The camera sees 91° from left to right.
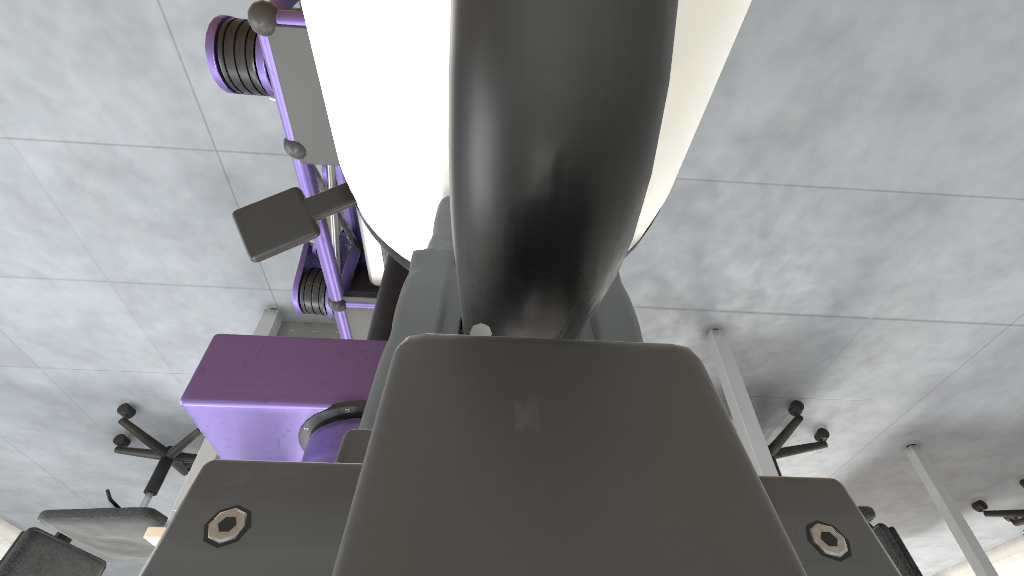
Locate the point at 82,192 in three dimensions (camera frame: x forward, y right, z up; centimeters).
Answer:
(136.6, -115.5, 25.7)

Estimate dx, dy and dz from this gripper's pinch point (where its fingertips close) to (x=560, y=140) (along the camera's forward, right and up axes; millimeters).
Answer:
(-119, 5, -8)

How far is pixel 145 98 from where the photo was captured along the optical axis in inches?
46.42

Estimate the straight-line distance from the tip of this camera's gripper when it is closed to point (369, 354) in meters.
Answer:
0.363

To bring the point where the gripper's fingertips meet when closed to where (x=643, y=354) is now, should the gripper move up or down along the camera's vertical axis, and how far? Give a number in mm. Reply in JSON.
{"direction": "down", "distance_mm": 28}

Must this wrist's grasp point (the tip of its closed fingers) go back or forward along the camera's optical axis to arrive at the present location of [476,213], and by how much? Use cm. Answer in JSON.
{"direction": "back", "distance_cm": 11.1}

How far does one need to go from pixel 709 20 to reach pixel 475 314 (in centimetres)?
9.4

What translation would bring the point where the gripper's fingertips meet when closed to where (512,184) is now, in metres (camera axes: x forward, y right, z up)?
(-0.116, 0.000, -0.012)

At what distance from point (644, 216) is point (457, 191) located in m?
0.155

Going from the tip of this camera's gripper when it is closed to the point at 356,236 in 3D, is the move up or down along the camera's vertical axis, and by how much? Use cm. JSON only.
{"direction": "up", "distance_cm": 7.1}

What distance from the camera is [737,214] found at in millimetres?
1415

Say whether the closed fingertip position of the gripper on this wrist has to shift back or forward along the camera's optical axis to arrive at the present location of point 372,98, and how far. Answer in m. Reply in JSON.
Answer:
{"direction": "back", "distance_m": 0.028}

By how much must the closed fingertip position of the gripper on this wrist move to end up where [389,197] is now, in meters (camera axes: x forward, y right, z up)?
(0.012, -0.043, 0.010)

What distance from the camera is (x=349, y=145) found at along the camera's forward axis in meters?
0.175

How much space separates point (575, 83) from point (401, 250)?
0.175m

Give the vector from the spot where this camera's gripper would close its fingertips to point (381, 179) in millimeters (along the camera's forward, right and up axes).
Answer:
(6, -44, 15)

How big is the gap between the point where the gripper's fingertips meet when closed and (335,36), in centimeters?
7.2

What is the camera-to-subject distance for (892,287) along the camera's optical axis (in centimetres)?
162.1

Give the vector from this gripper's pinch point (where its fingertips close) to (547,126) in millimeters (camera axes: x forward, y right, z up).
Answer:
(-120, 3, -7)

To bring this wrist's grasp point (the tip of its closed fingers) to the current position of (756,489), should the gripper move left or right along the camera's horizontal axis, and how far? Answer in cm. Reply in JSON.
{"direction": "right", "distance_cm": 1.8}
